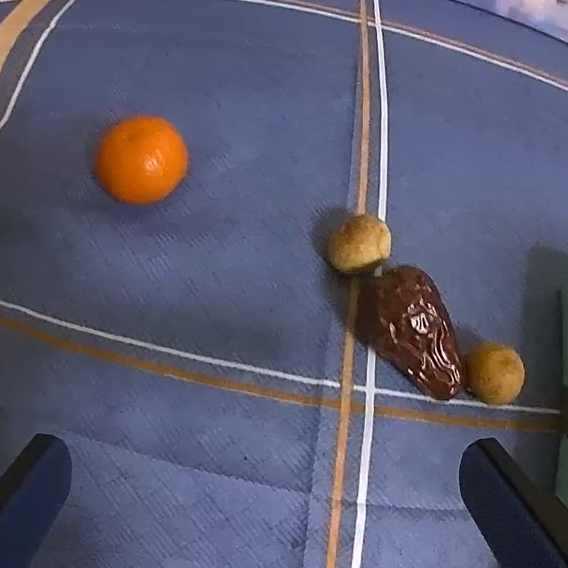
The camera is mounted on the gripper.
**Question:** How much distance separates the camera from the dark brown wrinkled fruit at (413, 332)?
**Answer:** About 16.2 cm.

**Question:** What does the small tan fruit at (357, 244) measure across?
**Answer:** About 2.7 cm, judging by the image.

**Question:** Now find how far the dark brown wrinkled fruit at (413, 332) is from the orange at (141, 159).
**Answer:** My estimate is 12.4 cm.

